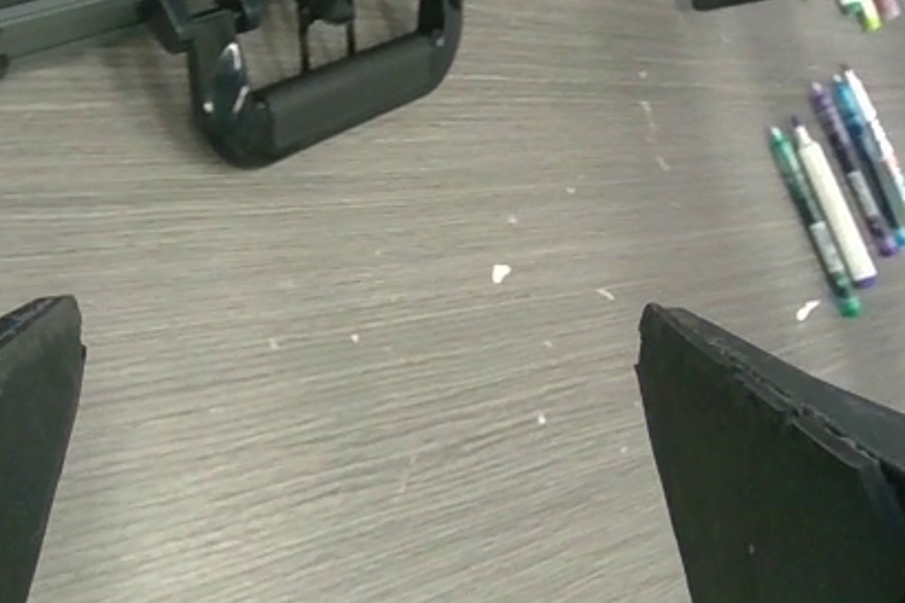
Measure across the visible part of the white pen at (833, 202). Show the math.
True span ≈ 10.7 cm
Edge pixels: (798, 123), (870, 286)
Span in the image = √((870 - 798)² + (286 - 123)²) = 178 px
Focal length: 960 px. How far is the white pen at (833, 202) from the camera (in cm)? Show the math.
Distance from the camera = focal length × true span / span in the image = 960 × 10.7 / 178 = 57.7 cm
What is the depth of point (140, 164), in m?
0.325
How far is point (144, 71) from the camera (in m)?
0.336
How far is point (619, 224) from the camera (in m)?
0.463
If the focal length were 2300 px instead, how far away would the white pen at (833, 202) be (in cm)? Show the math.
Distance from the camera = focal length × true span / span in the image = 2300 × 10.7 / 178 = 138.3 cm
